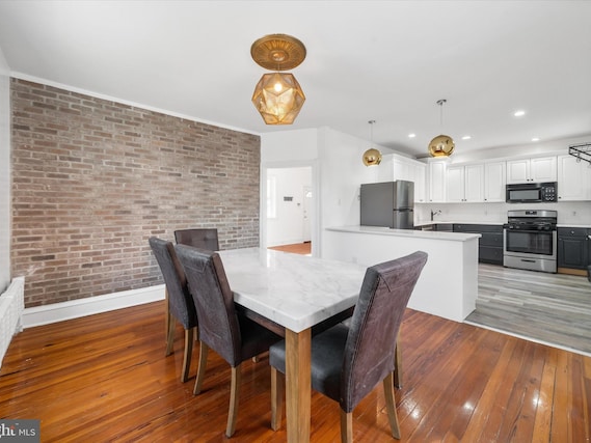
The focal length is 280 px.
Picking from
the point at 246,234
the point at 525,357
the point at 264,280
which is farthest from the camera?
the point at 246,234

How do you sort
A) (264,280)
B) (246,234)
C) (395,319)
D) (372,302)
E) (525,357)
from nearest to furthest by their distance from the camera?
(372,302) < (395,319) < (264,280) < (525,357) < (246,234)

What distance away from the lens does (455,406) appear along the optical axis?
1.69m

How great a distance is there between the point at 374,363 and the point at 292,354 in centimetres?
39

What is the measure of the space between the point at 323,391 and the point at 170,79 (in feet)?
10.0

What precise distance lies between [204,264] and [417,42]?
2280mm

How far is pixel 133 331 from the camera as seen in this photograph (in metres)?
2.77

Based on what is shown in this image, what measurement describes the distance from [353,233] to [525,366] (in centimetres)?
233

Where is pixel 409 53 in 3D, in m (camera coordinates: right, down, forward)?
(0.96, -1.41, 2.35)

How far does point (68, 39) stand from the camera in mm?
2218

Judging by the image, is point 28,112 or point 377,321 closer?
point 377,321

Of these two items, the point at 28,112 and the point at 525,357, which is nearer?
the point at 525,357

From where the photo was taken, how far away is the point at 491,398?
1750mm

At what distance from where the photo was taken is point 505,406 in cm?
168

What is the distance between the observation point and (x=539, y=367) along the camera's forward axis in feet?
6.78

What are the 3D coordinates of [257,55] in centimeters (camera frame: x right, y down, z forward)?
(-28, -120, 204)

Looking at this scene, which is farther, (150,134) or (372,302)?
(150,134)

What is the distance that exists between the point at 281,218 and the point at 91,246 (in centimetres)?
581

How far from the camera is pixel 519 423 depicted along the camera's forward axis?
1.55 metres

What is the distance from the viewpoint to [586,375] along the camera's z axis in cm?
196

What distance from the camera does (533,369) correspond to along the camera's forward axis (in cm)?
204

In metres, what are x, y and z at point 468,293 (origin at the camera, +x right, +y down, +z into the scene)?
(1.89, 0.78, 3.03)

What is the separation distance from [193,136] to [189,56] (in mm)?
1666
